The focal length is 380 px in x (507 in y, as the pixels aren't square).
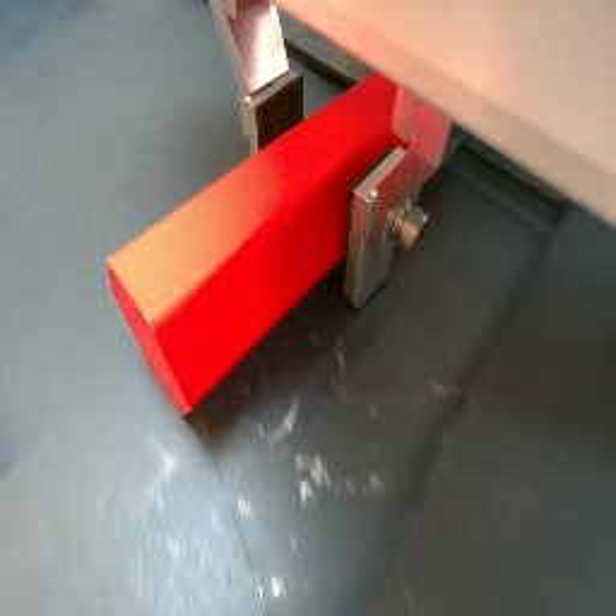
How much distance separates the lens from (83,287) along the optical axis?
13.9 centimetres

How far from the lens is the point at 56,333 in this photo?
12.9cm

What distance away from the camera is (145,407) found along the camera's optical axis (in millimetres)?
118

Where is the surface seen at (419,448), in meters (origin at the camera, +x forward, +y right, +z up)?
(0.114, 0.036, -0.032)

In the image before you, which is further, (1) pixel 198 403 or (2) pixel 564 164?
(1) pixel 198 403

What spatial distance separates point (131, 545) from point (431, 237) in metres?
0.135

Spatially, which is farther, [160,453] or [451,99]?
[160,453]

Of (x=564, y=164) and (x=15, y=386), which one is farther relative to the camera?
(x=15, y=386)

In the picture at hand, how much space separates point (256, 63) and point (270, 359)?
0.282 feet

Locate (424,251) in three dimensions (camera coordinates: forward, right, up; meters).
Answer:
(0.153, 0.050, 0.017)

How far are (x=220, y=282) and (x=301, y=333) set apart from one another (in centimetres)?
4.0

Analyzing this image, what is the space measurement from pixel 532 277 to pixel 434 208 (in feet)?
0.147

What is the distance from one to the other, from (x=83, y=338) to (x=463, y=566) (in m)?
0.125

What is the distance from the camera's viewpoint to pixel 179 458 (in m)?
0.110

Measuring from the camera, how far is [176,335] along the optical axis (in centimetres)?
9.8

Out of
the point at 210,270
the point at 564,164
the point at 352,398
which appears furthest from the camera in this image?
the point at 352,398

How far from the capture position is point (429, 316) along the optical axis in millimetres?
138

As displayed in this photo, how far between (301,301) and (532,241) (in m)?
0.102

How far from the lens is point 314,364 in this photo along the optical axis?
0.127 m

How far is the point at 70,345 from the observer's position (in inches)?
5.00

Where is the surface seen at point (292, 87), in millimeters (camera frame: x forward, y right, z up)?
(153, -4, 68)

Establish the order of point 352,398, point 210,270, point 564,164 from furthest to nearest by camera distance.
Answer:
point 352,398 → point 210,270 → point 564,164

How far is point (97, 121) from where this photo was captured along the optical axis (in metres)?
0.188
